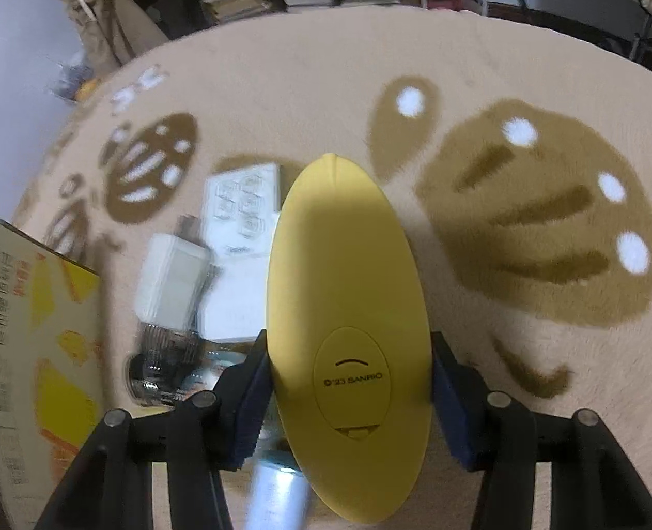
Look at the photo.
Camera-to-spot at pixel 243,446 range (m)? A rough figure will do. Answer: 0.07 meters.
How far apart, point to point, are the spot at pixel 81,257 and the spot at pixel 320,459 (m)? A rough figure will do. Answer: 0.27 meters.
I want the one farther from the camera, the spot at pixel 358,135 or the spot at pixel 320,459. Answer: The spot at pixel 358,135.
Please compute the straight-line distance between the spot at pixel 243,446 and the spot at pixel 518,139. [m] A rough figure will do. Answer: 0.21 meters.
Which has more distance from the camera: the spot at pixel 573,32 or the spot at pixel 81,257? Answer: The spot at pixel 573,32.
If you stretched a string from the spot at pixel 573,32 straight to the spot at pixel 540,170, how long would it be (m)? A rough figure will do. Answer: 1.25 meters.
depth of the spot at pixel 518,139
[m] A rough figure will do. Answer: 0.16 meters.
Give the depth of the spot at pixel 540,170 relative to the camera. [m] A rough figure will do. Answer: 0.15 meters.
